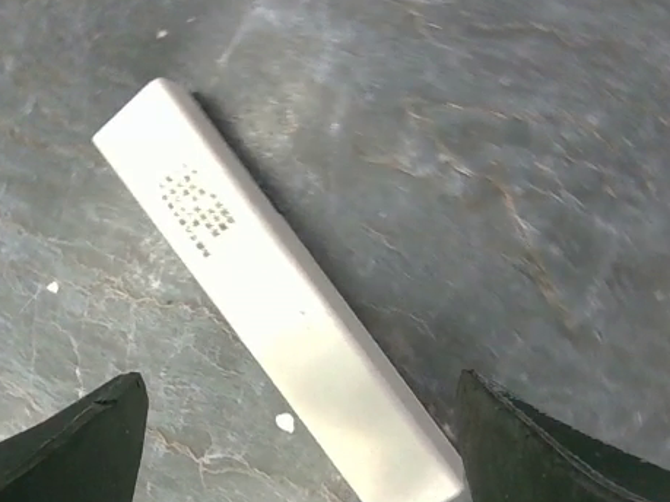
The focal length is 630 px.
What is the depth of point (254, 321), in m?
0.188
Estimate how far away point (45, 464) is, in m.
0.092
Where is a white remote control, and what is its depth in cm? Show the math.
Pixel: (241, 251)
Edge pixels: (239, 336), (323, 273)
Span in pixels = sqrt((323 - 239)**2 + (336 - 273)**2) = 105 px
True span ~ 3.2 cm
Depth = focal length * true span / span in pixels = 630 * 3.2 / 105 = 19.2 cm
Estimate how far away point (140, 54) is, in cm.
20.9
